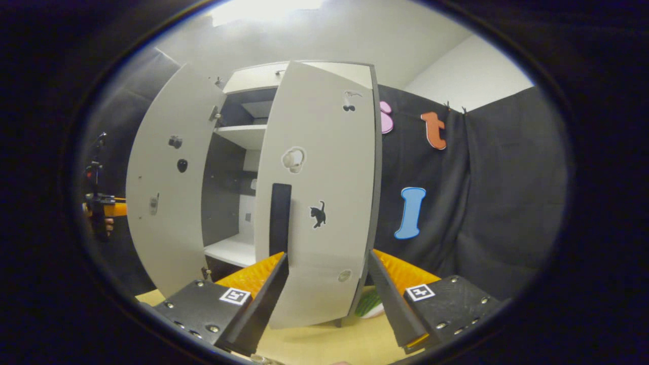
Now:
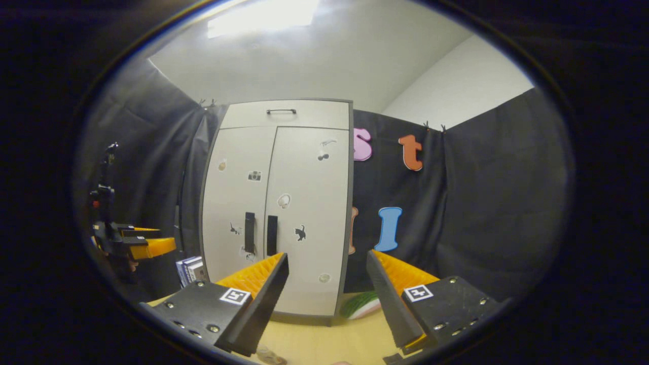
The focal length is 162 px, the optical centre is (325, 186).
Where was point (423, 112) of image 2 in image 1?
[443, 93]
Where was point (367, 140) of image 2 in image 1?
[388, 112]
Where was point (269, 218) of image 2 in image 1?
[275, 188]
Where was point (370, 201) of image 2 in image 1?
[392, 179]
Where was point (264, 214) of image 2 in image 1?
[268, 185]
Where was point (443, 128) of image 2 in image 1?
[464, 110]
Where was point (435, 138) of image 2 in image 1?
[457, 118]
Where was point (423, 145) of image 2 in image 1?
[446, 124]
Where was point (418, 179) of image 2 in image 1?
[441, 159]
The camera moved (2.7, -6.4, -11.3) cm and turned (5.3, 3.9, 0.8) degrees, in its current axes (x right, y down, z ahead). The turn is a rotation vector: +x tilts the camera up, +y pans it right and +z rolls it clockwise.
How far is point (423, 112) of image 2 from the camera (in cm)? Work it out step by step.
Same point in image 1: (443, 93)
Lens distortion: too large to triangulate
Depth by eye ≈ 147.5 cm
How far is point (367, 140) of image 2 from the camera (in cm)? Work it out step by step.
Same point in image 1: (388, 112)
Lens distortion: too large to triangulate
Depth by eye ≈ 94.9 cm
